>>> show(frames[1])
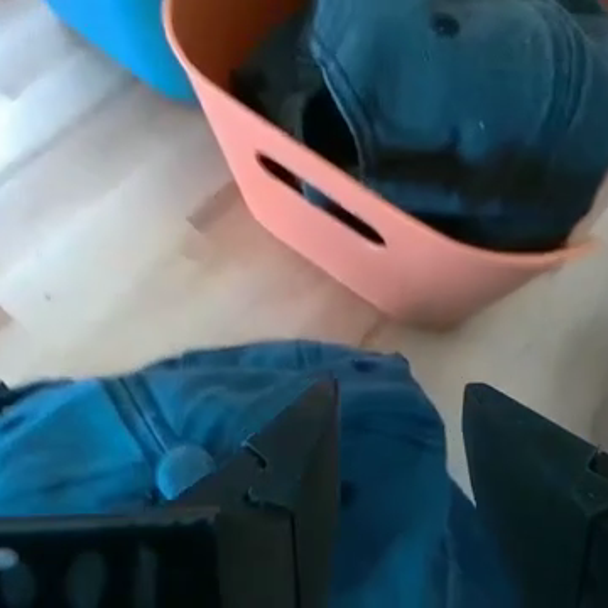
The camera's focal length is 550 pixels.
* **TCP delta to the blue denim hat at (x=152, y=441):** left: 7.7 cm, down: 4.4 cm, forward: 5.4 cm
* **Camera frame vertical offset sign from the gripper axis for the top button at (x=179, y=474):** down
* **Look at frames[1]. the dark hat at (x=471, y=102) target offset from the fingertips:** right: 2.7 cm, up: 5.8 cm, forward: 9.7 cm
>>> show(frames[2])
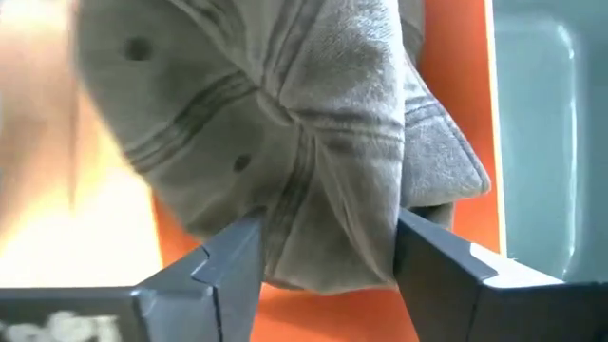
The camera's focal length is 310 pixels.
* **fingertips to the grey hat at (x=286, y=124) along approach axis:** 1.1 cm
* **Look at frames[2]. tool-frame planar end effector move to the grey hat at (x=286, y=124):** left: 1.6 cm, up: 3.3 cm
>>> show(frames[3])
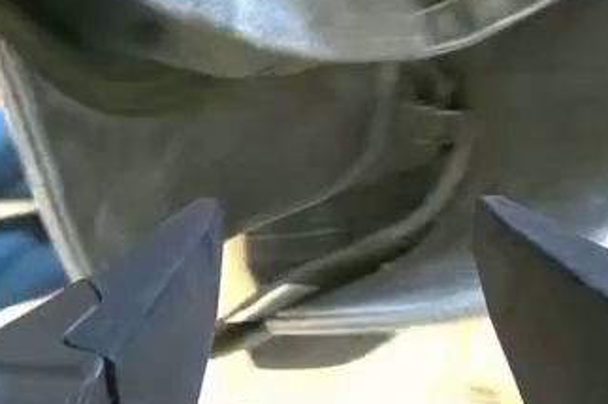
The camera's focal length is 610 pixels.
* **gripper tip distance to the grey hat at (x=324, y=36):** 7.1 cm
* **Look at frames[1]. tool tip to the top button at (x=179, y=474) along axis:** 4.4 cm
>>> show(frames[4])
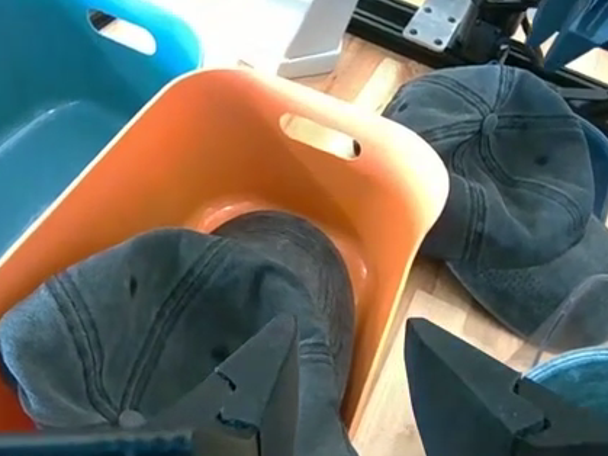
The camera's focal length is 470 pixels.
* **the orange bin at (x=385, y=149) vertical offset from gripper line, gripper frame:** up: 1.5 cm
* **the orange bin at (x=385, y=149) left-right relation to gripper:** right
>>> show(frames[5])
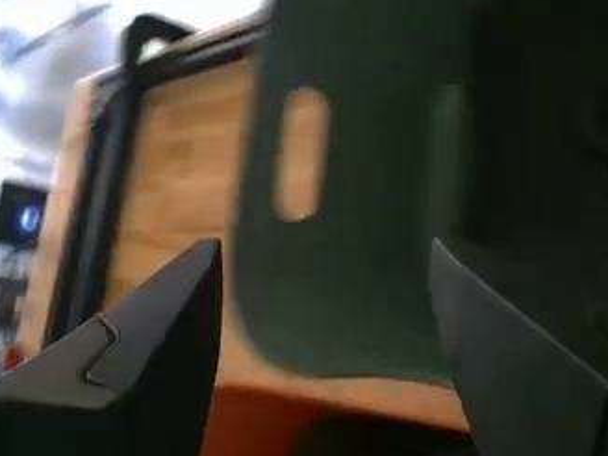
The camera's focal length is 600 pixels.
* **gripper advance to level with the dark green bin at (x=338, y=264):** 14.9 cm
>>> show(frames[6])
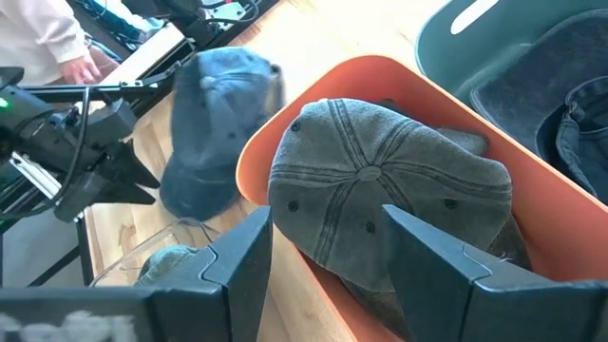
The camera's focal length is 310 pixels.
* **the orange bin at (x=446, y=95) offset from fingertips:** right: 9.9 cm, up: 2.8 cm, forward: 14.4 cm
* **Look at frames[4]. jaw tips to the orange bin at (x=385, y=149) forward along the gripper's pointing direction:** 22.2 cm
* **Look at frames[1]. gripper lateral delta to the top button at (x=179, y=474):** left: 6.6 cm
